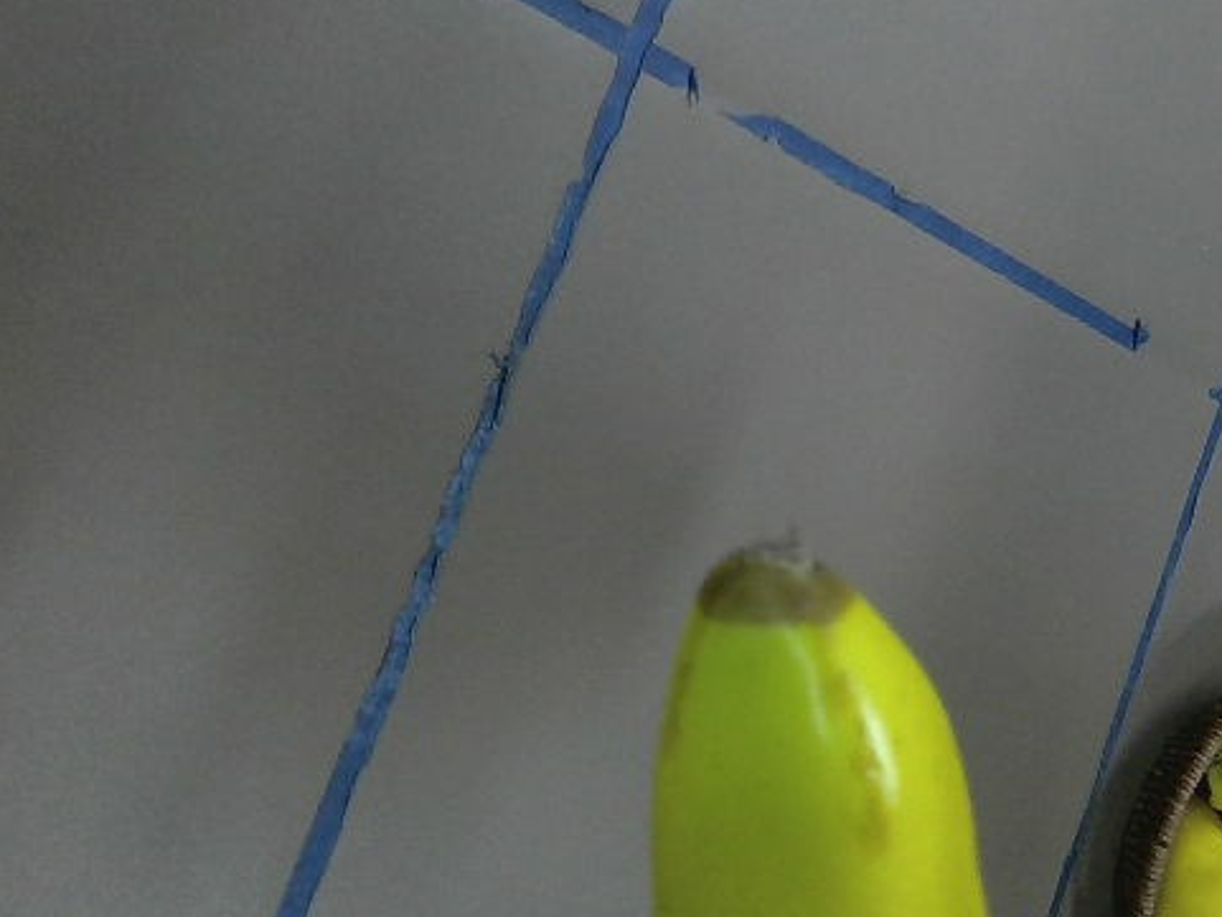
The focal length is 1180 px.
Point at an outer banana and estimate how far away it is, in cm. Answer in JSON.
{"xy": [811, 778], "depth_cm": 14.1}
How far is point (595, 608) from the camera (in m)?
0.405
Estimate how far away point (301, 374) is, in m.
0.332
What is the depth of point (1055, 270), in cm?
52.6
